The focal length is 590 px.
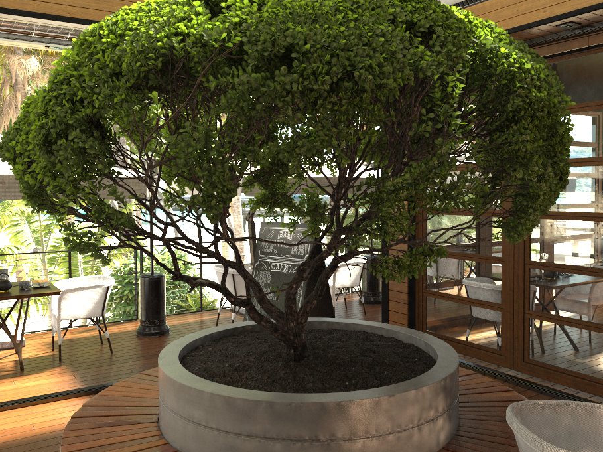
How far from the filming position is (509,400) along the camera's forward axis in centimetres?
338

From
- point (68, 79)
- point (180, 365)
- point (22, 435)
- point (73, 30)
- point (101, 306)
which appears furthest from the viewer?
point (101, 306)

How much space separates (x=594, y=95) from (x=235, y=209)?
868 inches

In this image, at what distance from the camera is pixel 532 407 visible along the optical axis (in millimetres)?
2667

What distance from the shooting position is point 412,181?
2039mm

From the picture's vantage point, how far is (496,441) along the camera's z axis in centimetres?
284

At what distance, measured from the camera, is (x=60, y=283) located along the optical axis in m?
6.42

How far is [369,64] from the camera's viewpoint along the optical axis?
5.95ft

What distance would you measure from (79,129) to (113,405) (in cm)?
183

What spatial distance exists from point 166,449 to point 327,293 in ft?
10.8

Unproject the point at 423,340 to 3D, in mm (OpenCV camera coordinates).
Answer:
(712, 666, 3459)

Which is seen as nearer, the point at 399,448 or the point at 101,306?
the point at 399,448

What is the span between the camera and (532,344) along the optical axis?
5.36 m

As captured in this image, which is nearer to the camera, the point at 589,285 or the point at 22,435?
the point at 22,435

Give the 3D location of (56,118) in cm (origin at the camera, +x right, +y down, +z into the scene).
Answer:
(-87, -38, 208)

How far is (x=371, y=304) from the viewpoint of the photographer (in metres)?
8.78

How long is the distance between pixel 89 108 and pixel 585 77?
4213 millimetres

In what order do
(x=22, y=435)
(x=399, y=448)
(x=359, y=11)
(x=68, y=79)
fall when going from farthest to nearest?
1. (x=22, y=435)
2. (x=399, y=448)
3. (x=68, y=79)
4. (x=359, y=11)

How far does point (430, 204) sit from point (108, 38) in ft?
4.31

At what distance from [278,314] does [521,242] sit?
123 inches

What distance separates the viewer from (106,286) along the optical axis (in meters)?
6.15

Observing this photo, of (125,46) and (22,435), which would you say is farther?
(22,435)

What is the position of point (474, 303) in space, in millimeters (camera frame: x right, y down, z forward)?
(1723, 772, 5893)
